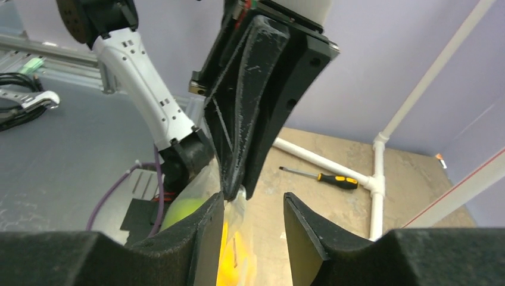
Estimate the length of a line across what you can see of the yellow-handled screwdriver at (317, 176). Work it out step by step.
Physical size ≈ 19.3 cm
Edge pixels: (282, 170), (359, 185)
Size in the image = √((359 - 282)² + (185 - 170)²) = 78 px
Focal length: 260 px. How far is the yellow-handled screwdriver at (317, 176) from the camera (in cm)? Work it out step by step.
Depth = focal length · physical size / size in the image = 260 · 19.3 / 78 = 64.3 cm
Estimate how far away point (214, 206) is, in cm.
10.7
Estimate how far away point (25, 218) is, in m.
0.437
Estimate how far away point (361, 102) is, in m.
0.732
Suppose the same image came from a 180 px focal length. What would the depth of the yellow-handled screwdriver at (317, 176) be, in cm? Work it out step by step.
Depth = focal length · physical size / size in the image = 180 · 19.3 / 78 = 44.5 cm
